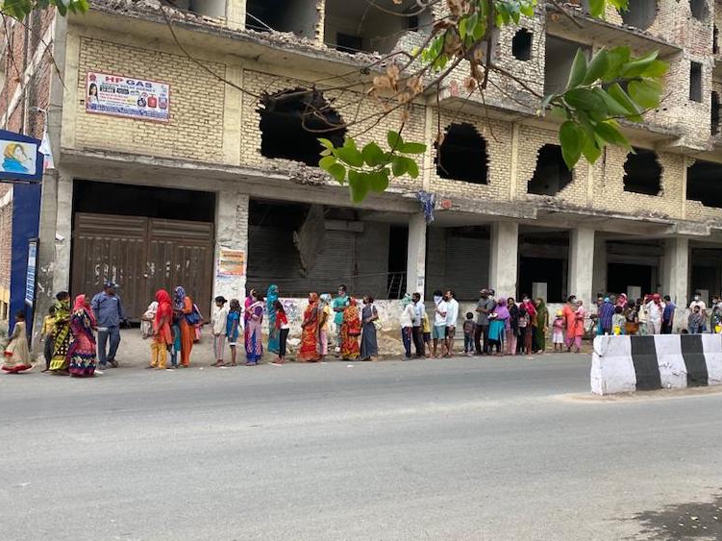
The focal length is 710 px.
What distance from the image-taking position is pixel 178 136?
14623 mm

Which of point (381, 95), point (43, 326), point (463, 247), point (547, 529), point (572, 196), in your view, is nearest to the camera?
point (381, 95)

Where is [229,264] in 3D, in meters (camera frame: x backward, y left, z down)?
(-15.54, 2.86, -0.13)

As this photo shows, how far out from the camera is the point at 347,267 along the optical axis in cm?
2210

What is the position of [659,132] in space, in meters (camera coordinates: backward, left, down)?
(-20.70, -8.78, -4.08)

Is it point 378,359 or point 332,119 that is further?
point 332,119

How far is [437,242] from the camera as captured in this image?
24.1 meters

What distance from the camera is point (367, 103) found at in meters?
16.4

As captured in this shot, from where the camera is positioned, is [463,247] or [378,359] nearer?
[378,359]

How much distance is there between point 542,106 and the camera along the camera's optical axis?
263 cm

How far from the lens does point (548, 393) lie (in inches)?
394

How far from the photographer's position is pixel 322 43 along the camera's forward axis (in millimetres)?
15883

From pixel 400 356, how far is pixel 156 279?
553 cm

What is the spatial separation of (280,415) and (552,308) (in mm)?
13904

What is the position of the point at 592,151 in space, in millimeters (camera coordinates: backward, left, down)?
(-2595, -854, -439)

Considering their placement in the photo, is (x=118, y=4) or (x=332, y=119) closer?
(x=118, y=4)

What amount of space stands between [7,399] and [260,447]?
13.5ft

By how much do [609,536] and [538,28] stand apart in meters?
17.4

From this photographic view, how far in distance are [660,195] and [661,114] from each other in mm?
2499

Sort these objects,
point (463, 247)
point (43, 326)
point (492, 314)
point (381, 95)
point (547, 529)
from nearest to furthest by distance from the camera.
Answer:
point (381, 95), point (547, 529), point (43, 326), point (492, 314), point (463, 247)

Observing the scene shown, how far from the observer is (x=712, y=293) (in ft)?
104

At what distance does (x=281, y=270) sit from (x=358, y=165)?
1831 centimetres

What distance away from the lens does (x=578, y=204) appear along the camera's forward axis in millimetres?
20279
